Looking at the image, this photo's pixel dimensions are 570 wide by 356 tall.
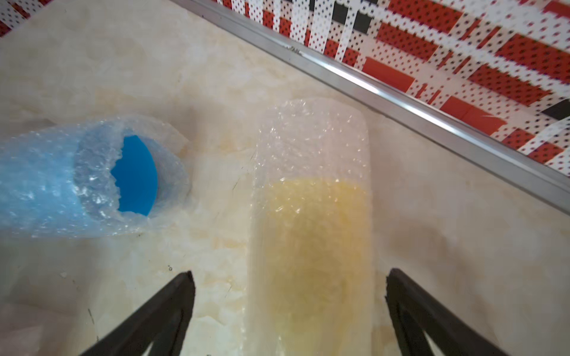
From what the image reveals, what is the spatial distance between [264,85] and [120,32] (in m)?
0.23

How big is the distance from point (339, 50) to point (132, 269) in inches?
13.70

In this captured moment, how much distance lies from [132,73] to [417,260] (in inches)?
15.47

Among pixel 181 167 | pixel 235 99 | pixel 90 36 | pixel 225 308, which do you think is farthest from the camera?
pixel 90 36

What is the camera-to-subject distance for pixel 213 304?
179 mm

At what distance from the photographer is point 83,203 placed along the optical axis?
13.3cm

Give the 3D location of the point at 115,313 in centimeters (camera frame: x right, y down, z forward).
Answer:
(-15.4, 11.5, 17.8)

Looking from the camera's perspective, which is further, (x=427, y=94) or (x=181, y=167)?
(x=427, y=94)

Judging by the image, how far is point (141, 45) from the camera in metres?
0.28

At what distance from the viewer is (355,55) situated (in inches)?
10.96

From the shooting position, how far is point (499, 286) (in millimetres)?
181

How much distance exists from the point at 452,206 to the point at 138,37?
1.459 ft

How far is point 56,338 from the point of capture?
17.2cm

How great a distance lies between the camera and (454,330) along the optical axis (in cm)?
6.1

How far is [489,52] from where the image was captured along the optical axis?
200mm

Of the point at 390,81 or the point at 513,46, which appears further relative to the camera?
the point at 390,81

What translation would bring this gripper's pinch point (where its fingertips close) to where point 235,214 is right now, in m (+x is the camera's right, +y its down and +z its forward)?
(-0.054, -0.013, 0.109)

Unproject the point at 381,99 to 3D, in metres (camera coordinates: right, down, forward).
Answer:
(0.123, -0.092, 0.260)

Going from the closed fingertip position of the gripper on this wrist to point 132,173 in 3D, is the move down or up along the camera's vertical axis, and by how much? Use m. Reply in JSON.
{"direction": "up", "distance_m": 0.052}

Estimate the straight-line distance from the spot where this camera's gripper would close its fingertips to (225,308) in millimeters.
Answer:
117

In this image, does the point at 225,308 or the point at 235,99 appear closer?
the point at 225,308

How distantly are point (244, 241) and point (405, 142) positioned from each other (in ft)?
0.67

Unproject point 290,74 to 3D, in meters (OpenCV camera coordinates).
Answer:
(0.004, -0.125, 0.263)

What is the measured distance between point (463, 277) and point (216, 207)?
0.24 m

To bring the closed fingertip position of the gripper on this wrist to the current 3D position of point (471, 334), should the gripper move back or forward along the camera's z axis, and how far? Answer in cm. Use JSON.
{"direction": "back", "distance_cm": 3.5}

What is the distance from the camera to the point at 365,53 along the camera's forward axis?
10.62 inches

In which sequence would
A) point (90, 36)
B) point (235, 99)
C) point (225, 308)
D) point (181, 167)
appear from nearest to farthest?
point (225, 308) → point (181, 167) → point (235, 99) → point (90, 36)
